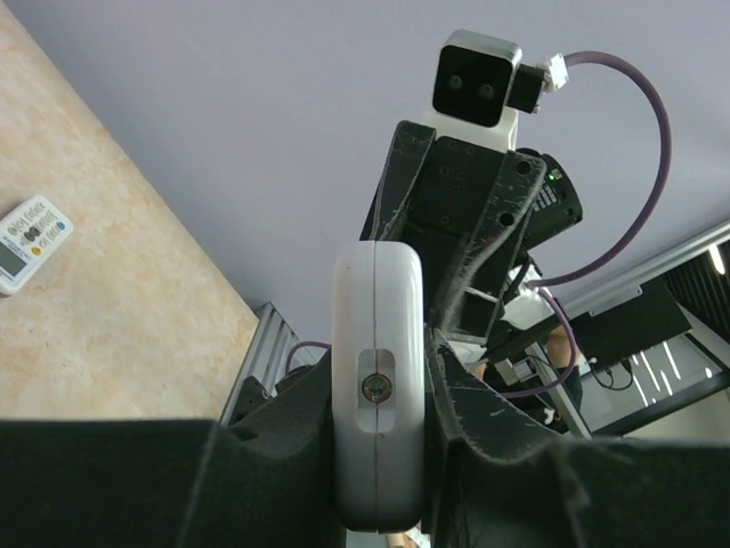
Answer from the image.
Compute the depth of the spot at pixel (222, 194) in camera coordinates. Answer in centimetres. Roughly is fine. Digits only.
83
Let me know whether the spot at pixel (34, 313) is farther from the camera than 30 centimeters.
Yep.
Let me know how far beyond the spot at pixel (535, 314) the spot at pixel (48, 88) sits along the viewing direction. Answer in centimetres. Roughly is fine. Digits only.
10
